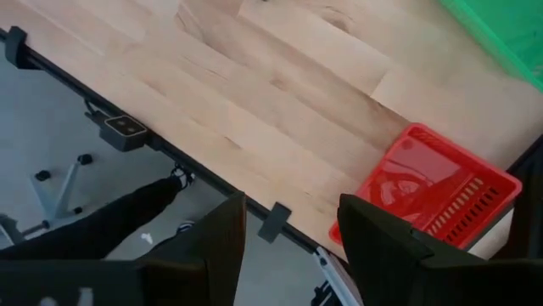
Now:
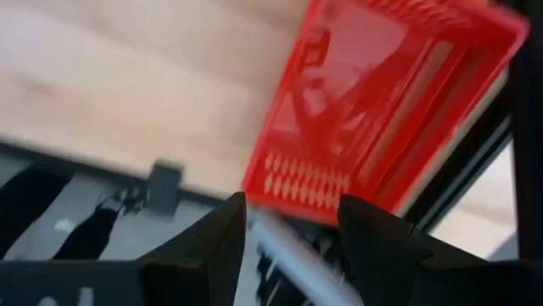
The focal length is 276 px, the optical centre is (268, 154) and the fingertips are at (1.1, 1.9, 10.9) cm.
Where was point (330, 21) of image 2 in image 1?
[404, 149]
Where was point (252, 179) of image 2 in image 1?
[336, 228]
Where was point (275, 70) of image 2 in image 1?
[365, 168]
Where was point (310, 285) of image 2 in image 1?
out of view
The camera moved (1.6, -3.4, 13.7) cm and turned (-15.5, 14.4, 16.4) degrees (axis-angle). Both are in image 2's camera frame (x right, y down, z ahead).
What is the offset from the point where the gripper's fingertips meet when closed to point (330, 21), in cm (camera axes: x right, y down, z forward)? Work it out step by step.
Same point in image 1: (404, 149)
Lens distortion: small
Without the rotation = (404, 149) rotated by (15.5, -14.4, -16.4) degrees = (314, 48)
Shift in y = 48 − 21 = 27 px
Pixels from centre = 48 − 154 = -106 px
Depth = (focal length × move down − pixels from centre × move ahead) / shift = (276 × (-3.4) − (-106) × 13.7) / 27 = (-938.4 − (-1452.2)) / 27 = 513.8 / 27 = 19.0 cm
Right of the camera = (x − centre x) × depth / focal length = (330 − 268) × 19.0 / 276 = 4.3 cm
Down from the camera = (y − centre y) × depth / focal length = (21 − 154) × 19.0 / 276 = -9.2 cm
Offset = (right, down, depth) − fingertips = (4.3, -9.2, 19.0) − (1.1, 1.9, 10.9) = (3.2, -11.1, 8.1) cm
Between the fingers? no
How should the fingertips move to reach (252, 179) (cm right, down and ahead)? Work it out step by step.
Same point in image 1: (336, 228)
Lens distortion: small
Without the rotation = (336, 228) rotated by (15.5, -14.4, -16.4) degrees = (272, 140)
Shift in y = 140 − 179 = -39 px
Pixels from centre = 140 − 154 = -14 px
Depth = (focal length × move down − pixels from centre × move ahead) / shift = (276 × (-3.4) − (-14) × 13.7) / (-39) = (-938.4 − (-191.8)) / (-39) = -746.6 / (-39) = 19.1 cm
Right of the camera = (x − centre x) × depth / focal length = (252 − 268) × 19.1 / 276 = -1.1 cm
Down from the camera = (y − centre y) × depth / focal length = (179 − 154) × 19.1 / 276 = 1.7 cm
Offset = (right, down, depth) − fingertips = (-1.1, 1.7, 19.1) − (1.1, 1.9, 10.9) = (-2.2, -0.2, 8.2) cm
Between the fingers? no
